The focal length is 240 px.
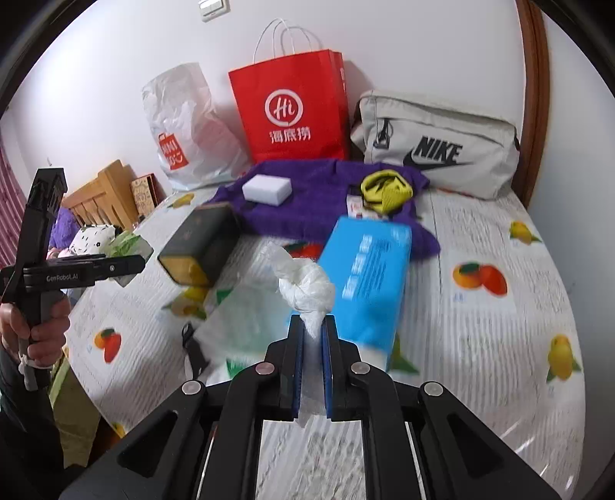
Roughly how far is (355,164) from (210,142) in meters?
0.329

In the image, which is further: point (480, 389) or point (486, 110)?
point (486, 110)

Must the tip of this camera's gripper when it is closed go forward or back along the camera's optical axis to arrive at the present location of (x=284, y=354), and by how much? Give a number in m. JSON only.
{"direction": "back", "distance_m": 0.038}

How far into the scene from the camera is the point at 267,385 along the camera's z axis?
7.3cm

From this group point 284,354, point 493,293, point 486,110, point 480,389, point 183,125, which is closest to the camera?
point 284,354

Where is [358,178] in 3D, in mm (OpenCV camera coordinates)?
(87, -155, 417)

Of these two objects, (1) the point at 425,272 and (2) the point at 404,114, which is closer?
(1) the point at 425,272

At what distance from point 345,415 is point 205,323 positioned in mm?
207

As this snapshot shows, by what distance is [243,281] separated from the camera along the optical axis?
30.7 centimetres

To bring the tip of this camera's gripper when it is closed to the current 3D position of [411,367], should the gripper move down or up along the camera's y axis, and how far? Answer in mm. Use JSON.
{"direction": "down", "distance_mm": 64}

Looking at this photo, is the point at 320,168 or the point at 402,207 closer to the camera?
the point at 402,207

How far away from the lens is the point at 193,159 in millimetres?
466

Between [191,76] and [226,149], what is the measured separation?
20.9 centimetres

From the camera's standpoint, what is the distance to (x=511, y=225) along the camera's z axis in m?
0.308

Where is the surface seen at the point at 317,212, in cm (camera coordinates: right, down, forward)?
(0.8, -7.9, 38.0)

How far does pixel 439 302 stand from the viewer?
9.42 inches

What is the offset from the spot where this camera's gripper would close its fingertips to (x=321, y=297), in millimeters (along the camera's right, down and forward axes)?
(4, -16, 5)

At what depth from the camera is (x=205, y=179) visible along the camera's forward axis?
51.7cm

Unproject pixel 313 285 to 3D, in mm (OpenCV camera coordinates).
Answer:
(1, 14, 141)

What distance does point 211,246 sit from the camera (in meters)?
0.297

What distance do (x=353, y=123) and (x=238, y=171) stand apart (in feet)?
0.986

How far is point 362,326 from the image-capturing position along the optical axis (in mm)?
176

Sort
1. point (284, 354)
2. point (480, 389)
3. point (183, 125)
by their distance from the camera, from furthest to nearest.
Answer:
point (183, 125) > point (480, 389) > point (284, 354)

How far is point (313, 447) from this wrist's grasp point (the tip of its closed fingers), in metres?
0.125

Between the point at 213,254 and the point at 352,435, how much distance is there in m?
0.270

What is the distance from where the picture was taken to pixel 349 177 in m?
0.424

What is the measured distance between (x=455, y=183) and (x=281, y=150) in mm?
377
